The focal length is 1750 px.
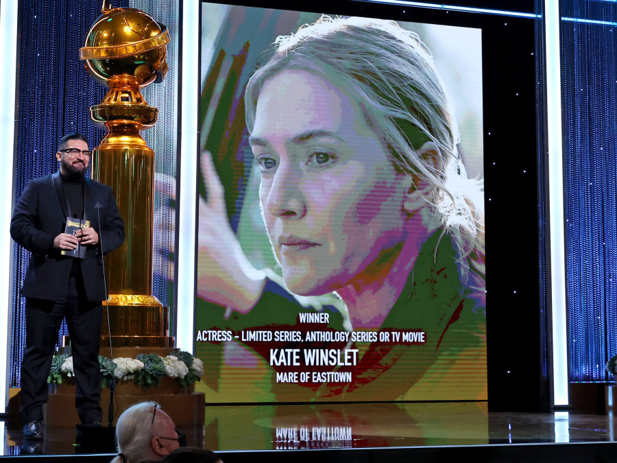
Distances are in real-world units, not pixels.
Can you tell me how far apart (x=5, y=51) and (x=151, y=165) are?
230 cm

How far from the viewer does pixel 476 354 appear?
1248 cm

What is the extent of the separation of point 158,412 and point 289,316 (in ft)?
27.8

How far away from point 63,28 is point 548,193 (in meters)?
3.80

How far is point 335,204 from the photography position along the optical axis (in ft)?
39.7

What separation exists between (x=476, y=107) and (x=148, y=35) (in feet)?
14.0

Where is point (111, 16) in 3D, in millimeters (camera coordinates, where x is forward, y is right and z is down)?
(9121, -1025, -1119)

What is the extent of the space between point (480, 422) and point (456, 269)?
11.7 ft

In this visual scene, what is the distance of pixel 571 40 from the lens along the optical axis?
43.3 feet

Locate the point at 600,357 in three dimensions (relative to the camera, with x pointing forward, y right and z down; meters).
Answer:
(12.82, 2.13, 0.92)

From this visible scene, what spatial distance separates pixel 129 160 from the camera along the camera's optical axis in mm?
8980

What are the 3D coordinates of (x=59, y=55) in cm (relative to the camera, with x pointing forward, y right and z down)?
(1119, -159, -112)

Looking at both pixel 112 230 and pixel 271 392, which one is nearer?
pixel 112 230

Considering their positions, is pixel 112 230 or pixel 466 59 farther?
pixel 466 59

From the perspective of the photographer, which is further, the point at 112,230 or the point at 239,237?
the point at 239,237

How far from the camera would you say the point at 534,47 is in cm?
1334

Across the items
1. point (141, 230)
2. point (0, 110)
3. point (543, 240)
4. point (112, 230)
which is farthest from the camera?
point (543, 240)

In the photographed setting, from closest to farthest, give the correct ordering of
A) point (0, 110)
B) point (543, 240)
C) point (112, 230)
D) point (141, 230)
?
point (112, 230), point (141, 230), point (0, 110), point (543, 240)

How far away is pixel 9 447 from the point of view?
21.0 feet

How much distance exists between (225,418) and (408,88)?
151 inches

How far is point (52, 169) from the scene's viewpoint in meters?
11.0

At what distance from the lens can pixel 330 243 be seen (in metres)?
12.1

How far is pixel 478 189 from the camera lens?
1254cm
